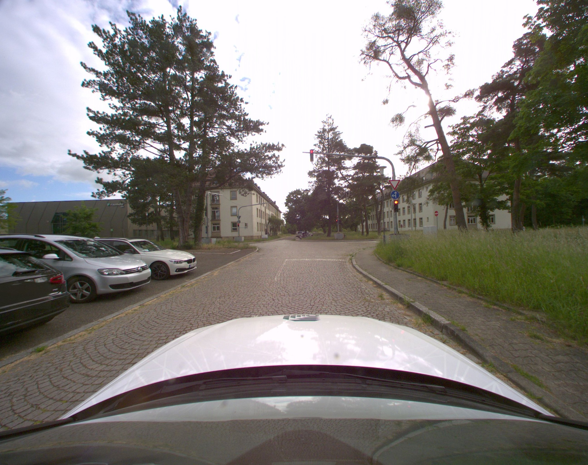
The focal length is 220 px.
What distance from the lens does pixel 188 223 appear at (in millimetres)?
21355

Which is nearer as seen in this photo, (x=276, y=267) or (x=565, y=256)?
(x=565, y=256)

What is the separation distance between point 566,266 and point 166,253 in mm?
10362

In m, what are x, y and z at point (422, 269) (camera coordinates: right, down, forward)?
(3.80, 1.16, 6.74)

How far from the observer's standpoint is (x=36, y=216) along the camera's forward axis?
49939mm

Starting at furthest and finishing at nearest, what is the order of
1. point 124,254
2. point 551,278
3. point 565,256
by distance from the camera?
1. point 124,254
2. point 565,256
3. point 551,278

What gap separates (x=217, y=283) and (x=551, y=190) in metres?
22.9

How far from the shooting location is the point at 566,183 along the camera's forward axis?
47.0ft

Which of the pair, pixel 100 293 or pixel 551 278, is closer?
pixel 551 278

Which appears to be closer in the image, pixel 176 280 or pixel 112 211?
pixel 176 280

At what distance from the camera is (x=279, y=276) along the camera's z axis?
305 inches

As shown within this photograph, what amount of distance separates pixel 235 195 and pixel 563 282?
2213 inches

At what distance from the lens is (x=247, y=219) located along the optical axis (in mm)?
49019

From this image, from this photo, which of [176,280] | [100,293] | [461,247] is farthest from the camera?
[176,280]

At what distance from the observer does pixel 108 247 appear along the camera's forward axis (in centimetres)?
667

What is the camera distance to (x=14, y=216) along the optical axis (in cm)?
2861

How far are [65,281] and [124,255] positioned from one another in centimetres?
281

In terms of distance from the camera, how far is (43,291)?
346 centimetres

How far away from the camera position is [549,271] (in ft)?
12.2

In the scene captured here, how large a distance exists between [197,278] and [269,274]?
2.76 meters

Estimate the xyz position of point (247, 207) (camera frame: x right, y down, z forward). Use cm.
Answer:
(-1133, -515, 4900)

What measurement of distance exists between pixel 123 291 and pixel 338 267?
7423 millimetres

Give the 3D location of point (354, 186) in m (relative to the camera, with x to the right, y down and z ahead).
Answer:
(9.60, -7.42, 37.45)
